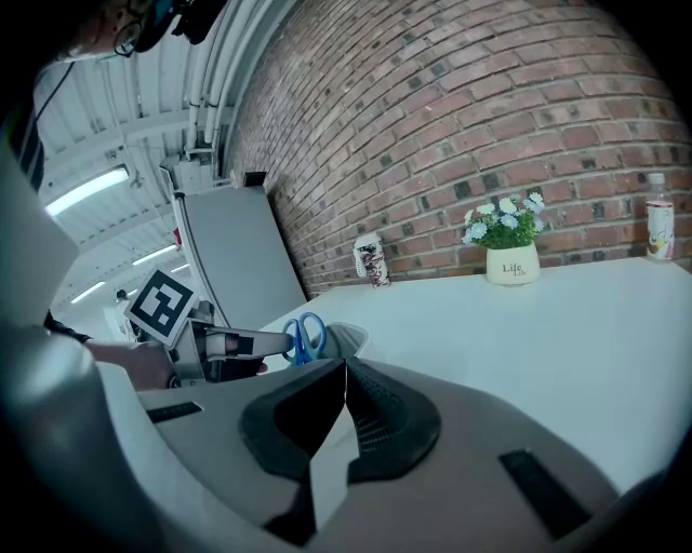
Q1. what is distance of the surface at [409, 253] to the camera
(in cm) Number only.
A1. 52.2

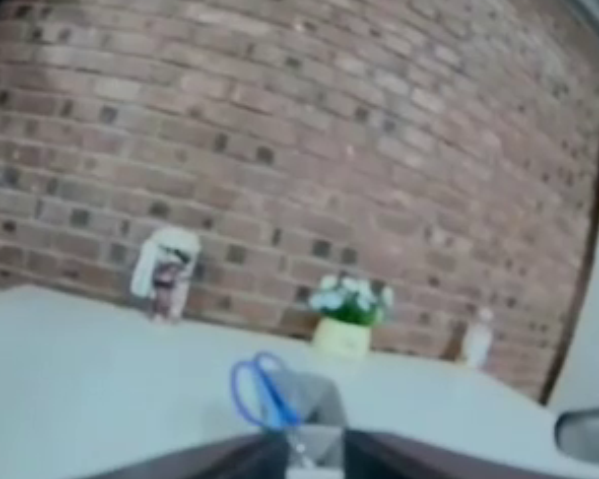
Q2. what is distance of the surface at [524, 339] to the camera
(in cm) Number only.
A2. 91.1

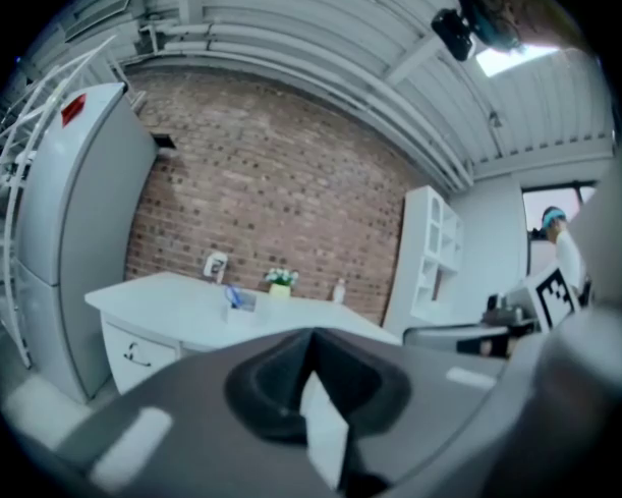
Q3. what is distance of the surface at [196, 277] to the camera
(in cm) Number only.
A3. 79.9

